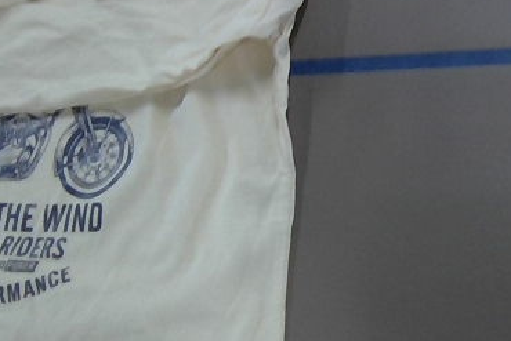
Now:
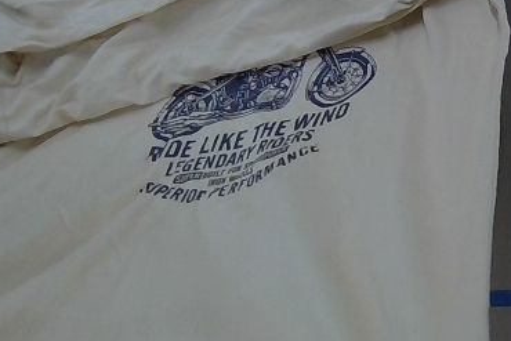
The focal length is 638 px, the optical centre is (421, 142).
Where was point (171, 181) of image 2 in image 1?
out of view
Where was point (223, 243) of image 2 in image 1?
out of view
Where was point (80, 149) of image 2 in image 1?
out of view
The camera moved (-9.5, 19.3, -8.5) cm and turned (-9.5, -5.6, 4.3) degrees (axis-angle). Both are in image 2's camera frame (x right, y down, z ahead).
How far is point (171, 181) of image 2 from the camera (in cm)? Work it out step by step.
Same point in image 1: out of view, so can't triangulate
Estimated depth: about 39.6 cm
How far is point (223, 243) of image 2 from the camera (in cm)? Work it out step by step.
Same point in image 1: out of view, so can't triangulate
Estimated depth: about 34.8 cm
